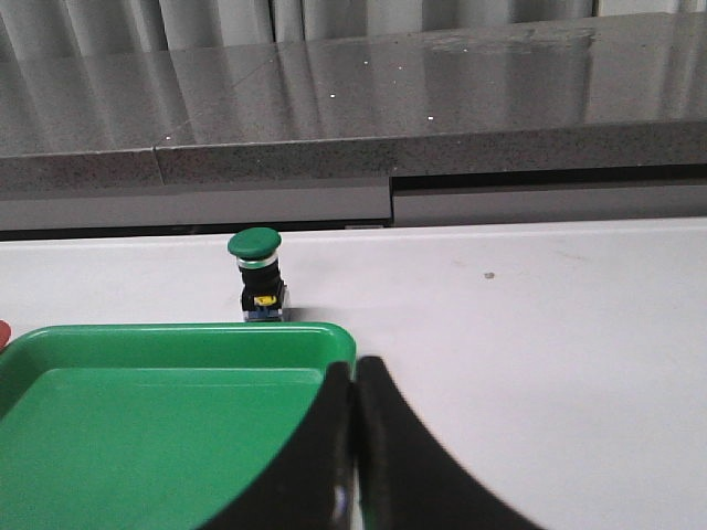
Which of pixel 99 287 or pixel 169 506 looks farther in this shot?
pixel 99 287

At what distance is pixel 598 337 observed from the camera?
1.263 feet

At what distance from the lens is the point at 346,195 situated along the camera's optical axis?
553mm

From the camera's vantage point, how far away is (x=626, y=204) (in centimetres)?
52.5

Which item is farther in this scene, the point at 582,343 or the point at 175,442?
the point at 582,343

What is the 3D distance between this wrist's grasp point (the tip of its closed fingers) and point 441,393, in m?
0.25

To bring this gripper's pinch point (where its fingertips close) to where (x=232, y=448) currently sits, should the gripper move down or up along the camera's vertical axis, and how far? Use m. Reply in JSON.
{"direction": "down", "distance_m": 0.085}

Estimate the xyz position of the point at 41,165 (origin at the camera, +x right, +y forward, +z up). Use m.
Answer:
(-0.308, 0.547, 0.087)

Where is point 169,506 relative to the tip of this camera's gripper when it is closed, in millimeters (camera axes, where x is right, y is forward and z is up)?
(-100, 179, -105)

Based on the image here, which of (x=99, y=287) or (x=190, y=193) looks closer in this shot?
(x=99, y=287)

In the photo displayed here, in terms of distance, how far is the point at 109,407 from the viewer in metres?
0.37

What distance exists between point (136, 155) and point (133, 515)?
349 mm

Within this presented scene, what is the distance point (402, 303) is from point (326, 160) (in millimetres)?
163

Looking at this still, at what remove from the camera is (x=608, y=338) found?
38.4 centimetres

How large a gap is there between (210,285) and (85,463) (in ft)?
0.63

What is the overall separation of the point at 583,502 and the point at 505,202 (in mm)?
316

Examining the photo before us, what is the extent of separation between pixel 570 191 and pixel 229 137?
33.7cm

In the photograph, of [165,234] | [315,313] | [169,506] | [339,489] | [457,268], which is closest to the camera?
[339,489]

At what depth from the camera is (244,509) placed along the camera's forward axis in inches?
2.54

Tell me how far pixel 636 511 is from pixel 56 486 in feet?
1.02

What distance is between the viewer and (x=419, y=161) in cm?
50.8

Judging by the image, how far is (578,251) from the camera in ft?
1.59

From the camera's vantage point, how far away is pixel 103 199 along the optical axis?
1.868 ft

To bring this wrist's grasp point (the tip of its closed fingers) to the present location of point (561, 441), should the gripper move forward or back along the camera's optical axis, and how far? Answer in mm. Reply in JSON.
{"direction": "forward", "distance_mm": 196}

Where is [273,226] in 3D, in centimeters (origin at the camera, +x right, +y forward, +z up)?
(-8.1, 57.8, 2.7)

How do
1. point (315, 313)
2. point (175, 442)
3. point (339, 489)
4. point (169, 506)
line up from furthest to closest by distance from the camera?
point (315, 313) > point (175, 442) > point (169, 506) > point (339, 489)

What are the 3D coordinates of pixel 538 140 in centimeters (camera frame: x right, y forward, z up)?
(16.8, 48.6, 9.9)
